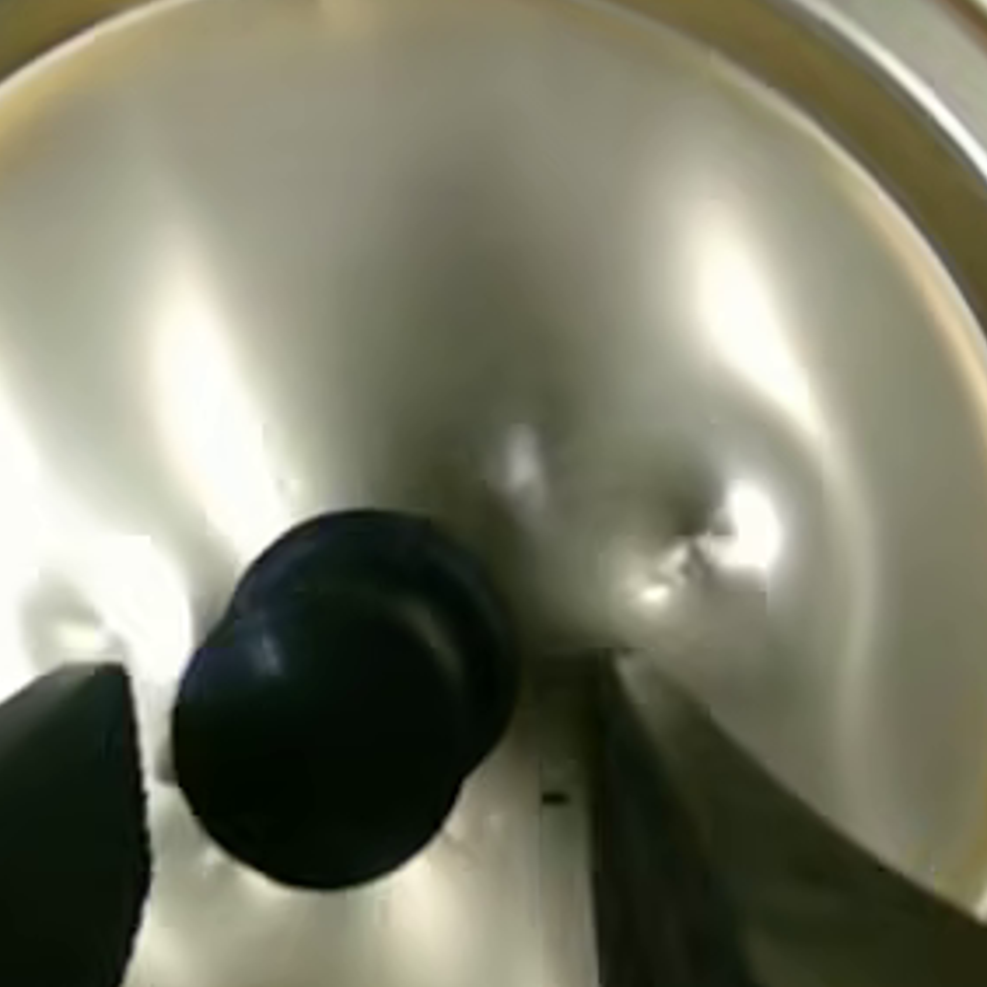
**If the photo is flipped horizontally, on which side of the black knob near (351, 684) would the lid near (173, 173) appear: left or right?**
Right

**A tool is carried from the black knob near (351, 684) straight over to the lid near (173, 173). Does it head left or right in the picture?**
Left

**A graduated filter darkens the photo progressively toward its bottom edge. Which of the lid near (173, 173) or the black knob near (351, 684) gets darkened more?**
The black knob

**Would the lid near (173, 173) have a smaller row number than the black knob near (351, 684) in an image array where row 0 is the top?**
Yes

